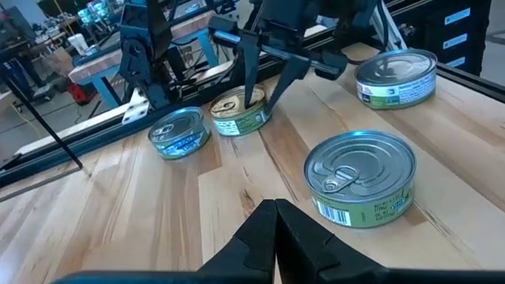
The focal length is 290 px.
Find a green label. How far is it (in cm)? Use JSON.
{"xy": [376, 212], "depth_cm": 20.7}
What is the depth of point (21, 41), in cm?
420.8
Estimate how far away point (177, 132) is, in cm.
39.3
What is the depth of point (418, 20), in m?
0.528
